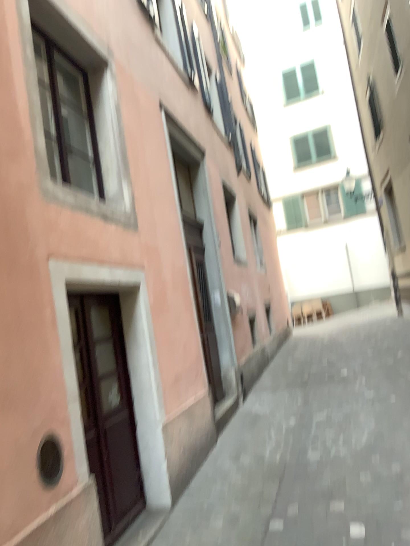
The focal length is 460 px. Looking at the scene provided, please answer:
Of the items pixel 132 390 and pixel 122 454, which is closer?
pixel 122 454

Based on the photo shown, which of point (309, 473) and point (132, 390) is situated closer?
point (132, 390)

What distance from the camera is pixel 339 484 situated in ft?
11.2

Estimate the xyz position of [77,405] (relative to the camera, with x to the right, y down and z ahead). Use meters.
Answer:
(-0.67, 0.70, 2.38)

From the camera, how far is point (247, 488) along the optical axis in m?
3.54

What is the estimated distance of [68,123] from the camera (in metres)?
3.77

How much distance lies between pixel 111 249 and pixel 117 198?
1.82 feet

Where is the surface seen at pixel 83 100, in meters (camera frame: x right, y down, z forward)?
(-1.03, -1.44, 3.84)

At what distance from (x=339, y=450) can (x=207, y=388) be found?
1465 millimetres

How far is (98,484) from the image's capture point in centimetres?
287

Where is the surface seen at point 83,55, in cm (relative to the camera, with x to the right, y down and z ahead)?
(-95, -168, 356)

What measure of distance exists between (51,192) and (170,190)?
2.26 metres

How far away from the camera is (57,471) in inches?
84.2

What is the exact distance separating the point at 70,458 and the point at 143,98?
3.39m

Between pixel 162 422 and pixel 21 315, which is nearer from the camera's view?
pixel 21 315

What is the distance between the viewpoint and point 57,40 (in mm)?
3182

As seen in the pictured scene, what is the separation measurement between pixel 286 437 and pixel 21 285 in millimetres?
3343

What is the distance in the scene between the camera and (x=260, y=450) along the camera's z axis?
14.1 feet

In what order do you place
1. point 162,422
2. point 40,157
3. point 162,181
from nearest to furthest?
point 40,157 < point 162,422 < point 162,181

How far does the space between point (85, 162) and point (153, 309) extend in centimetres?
135

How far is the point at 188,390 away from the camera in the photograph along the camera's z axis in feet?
13.7

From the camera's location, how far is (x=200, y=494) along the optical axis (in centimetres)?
350

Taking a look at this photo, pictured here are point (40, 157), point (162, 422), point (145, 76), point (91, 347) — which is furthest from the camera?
point (145, 76)
